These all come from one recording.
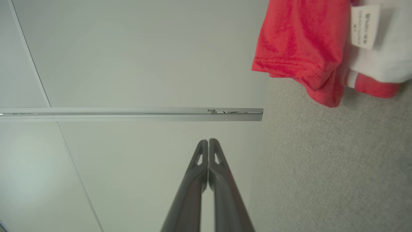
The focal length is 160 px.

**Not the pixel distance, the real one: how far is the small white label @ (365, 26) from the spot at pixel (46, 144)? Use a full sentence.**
Going straight from the small white label @ (365, 26) to the spot at pixel (46, 144) covers 111.5 centimetres.

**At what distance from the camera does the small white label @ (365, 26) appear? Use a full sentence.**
The depth at the small white label @ (365, 26) is 10.6 centimetres.

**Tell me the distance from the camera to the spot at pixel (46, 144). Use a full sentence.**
The distance between the lens and the spot at pixel (46, 144) is 75.3 centimetres.

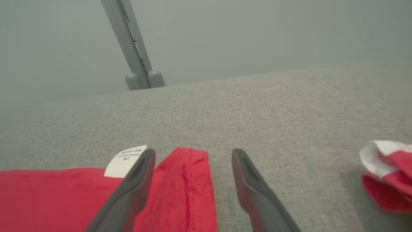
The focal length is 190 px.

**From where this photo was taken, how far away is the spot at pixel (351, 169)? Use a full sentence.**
The image puts the spot at pixel (351, 169) at a depth of 13.6 centimetres.

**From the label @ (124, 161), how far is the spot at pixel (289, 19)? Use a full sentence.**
The distance separating the label @ (124, 161) and the spot at pixel (289, 19) is roughly 50.2 centimetres.

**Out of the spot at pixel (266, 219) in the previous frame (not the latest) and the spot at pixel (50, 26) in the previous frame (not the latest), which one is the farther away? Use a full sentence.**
Checking the spot at pixel (266, 219) in the previous frame (not the latest) against the spot at pixel (50, 26) in the previous frame (not the latest), the farther from the camera turns out to be the spot at pixel (50, 26) in the previous frame (not the latest).

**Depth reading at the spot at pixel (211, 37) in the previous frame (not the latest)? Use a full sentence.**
Relative to the camera, the spot at pixel (211, 37) in the previous frame (not the latest) sits at a depth of 61.6 centimetres.

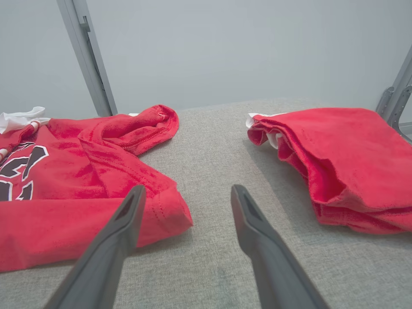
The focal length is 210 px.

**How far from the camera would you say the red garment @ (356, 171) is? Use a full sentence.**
The distance between the lens and the red garment @ (356, 171) is 15.9 centimetres.

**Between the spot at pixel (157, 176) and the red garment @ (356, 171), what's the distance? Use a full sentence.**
In the real scene, the spot at pixel (157, 176) and the red garment @ (356, 171) are separated by 14.8 centimetres, point to point.

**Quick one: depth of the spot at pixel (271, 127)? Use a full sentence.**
The spot at pixel (271, 127) is at a depth of 20.1 centimetres.

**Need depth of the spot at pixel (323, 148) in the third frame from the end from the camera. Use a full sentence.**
The distance between the lens and the spot at pixel (323, 148) in the third frame from the end is 18.1 centimetres.

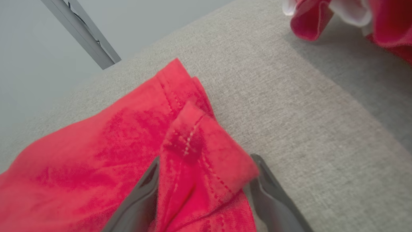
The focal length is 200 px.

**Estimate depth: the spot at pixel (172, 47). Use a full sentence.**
By my estimate, the spot at pixel (172, 47) is 22.0 centimetres from the camera.

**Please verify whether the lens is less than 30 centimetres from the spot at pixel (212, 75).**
Yes

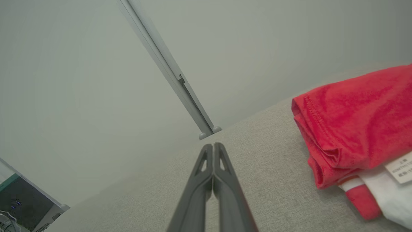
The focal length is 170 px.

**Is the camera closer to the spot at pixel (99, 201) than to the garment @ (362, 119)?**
No

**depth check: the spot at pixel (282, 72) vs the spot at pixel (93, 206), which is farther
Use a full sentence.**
Ranking the spot at pixel (282, 72) and the spot at pixel (93, 206) by depth, the farther comes out as the spot at pixel (282, 72).

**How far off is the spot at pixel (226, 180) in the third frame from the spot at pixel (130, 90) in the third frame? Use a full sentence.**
The spot at pixel (226, 180) in the third frame lies at a distance from the spot at pixel (130, 90) in the third frame of about 53.3 centimetres.

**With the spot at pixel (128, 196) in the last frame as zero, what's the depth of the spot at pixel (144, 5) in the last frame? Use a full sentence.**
The depth gap between the spot at pixel (128, 196) in the last frame and the farther spot at pixel (144, 5) in the last frame is 21.3 centimetres.

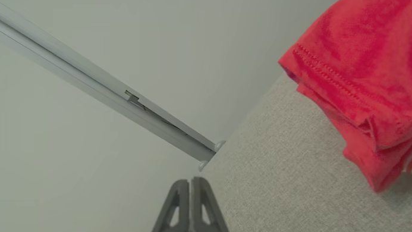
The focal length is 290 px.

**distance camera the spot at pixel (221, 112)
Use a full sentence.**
The z-distance from the camera to the spot at pixel (221, 112) is 72.5 centimetres.

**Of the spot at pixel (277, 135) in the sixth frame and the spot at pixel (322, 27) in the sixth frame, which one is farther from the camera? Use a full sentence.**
Given the spot at pixel (322, 27) in the sixth frame and the spot at pixel (277, 135) in the sixth frame, the farther one from the lens is the spot at pixel (277, 135) in the sixth frame.

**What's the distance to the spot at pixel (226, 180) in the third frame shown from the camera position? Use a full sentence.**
The spot at pixel (226, 180) in the third frame shown appears at a camera distance of 21.2 centimetres.

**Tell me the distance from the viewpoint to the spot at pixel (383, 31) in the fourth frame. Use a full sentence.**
The camera is separated from the spot at pixel (383, 31) in the fourth frame by 7.9 centimetres.

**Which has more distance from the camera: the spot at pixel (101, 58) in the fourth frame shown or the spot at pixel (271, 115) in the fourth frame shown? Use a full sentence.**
Given the spot at pixel (271, 115) in the fourth frame shown and the spot at pixel (101, 58) in the fourth frame shown, the farther one from the lens is the spot at pixel (101, 58) in the fourth frame shown.

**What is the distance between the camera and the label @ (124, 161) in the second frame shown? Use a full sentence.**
The range from the camera to the label @ (124, 161) in the second frame shown is 14.1 centimetres.

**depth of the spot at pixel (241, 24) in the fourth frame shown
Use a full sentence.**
The camera is separated from the spot at pixel (241, 24) in the fourth frame shown by 19.5 centimetres.

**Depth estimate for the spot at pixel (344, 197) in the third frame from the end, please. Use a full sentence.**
The spot at pixel (344, 197) in the third frame from the end sits 7.3 centimetres from the camera.

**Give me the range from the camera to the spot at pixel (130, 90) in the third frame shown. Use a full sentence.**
The distance from the camera to the spot at pixel (130, 90) in the third frame shown comes out to 63.1 centimetres.

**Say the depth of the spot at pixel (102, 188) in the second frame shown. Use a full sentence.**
The distance from the camera to the spot at pixel (102, 188) in the second frame shown comes out to 12.8 centimetres.

